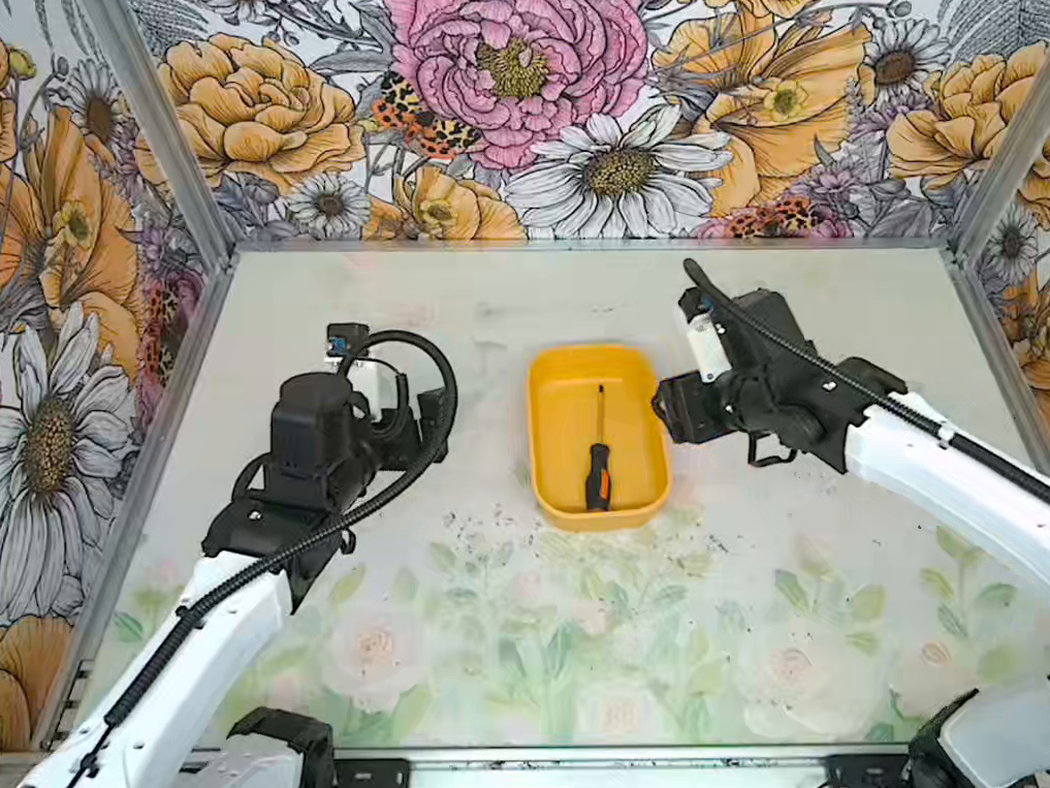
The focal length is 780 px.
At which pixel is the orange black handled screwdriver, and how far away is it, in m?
(600, 484), 0.940 m
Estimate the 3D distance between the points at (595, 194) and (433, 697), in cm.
72.7
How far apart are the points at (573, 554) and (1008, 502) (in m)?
0.528
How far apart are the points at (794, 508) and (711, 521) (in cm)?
10.6
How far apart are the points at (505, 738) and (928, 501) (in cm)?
49.6
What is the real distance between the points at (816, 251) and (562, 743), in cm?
81.2
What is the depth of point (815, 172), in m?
1.179
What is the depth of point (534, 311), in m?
1.152
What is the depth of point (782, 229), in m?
1.276
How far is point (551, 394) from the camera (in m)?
1.059
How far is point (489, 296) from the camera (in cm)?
117.3
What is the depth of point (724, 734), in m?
0.797
